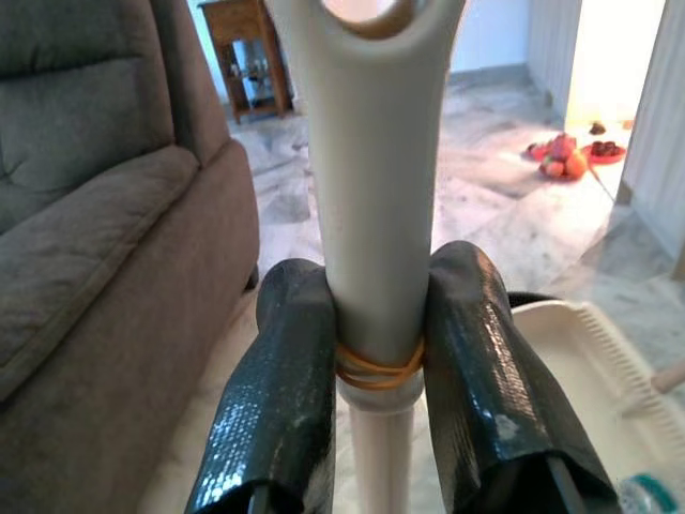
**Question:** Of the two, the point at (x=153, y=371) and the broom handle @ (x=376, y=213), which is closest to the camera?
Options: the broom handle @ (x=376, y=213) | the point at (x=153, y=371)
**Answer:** the broom handle @ (x=376, y=213)

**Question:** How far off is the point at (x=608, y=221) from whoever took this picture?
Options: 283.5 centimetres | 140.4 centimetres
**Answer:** 140.4 centimetres

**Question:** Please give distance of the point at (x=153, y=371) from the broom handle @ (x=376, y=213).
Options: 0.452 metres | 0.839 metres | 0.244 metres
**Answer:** 0.839 metres

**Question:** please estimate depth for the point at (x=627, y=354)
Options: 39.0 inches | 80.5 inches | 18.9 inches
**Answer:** 18.9 inches

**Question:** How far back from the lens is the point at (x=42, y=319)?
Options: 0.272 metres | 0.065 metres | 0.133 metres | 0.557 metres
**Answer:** 0.557 metres

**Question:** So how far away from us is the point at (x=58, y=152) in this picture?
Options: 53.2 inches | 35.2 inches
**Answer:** 35.2 inches

